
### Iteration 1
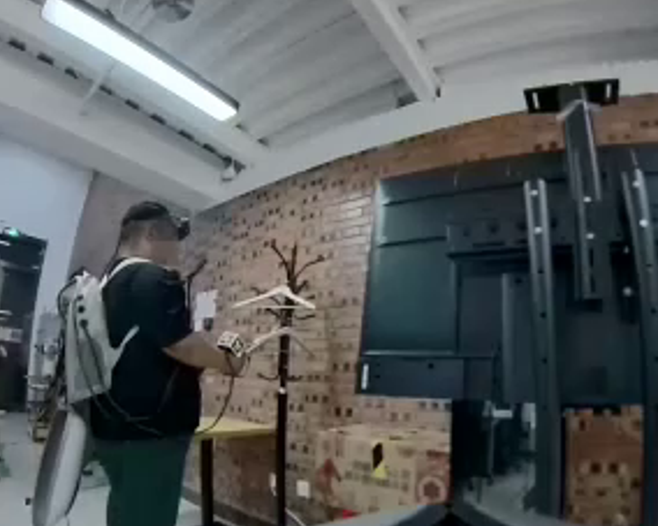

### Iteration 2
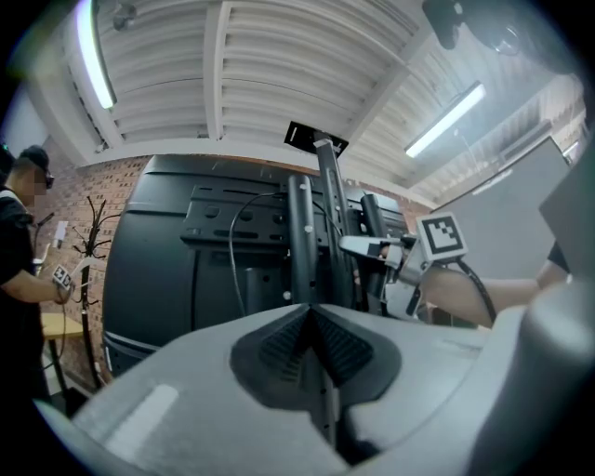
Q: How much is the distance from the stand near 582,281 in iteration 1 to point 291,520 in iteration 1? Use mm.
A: 1939mm.
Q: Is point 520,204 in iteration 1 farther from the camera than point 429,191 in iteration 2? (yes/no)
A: No.
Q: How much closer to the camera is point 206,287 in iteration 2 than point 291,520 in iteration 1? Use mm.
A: 1421mm.
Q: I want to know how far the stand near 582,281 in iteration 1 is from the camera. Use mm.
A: 563mm.
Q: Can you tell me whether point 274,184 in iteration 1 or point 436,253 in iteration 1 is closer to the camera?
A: Point 436,253 in iteration 1.
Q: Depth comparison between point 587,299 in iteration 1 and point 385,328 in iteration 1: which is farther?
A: Point 385,328 in iteration 1.
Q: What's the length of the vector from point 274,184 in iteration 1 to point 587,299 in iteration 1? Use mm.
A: 2301mm.
